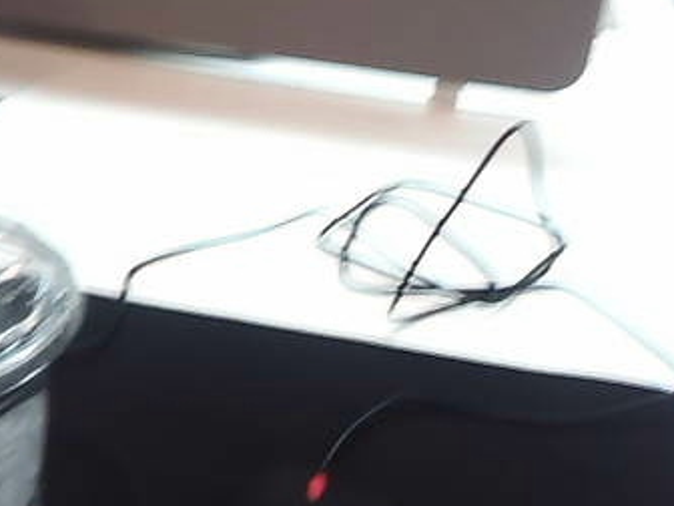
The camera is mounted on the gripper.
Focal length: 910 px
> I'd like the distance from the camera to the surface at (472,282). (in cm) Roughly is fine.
51 cm
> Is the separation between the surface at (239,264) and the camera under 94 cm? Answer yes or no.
yes
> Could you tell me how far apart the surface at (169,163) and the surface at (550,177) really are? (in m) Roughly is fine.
0.26 m
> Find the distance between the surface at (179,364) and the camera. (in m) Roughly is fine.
0.42 m
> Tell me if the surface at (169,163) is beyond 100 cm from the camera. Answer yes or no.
no
